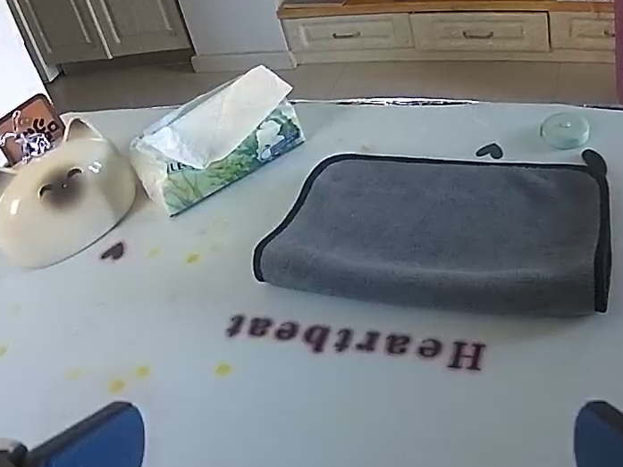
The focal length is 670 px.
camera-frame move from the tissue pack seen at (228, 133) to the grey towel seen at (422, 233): 194 mm right, 107 mm down and 100 mm back
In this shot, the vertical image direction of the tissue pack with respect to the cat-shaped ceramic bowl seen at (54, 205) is up.
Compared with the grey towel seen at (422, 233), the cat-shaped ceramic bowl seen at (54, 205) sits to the left in the photo.
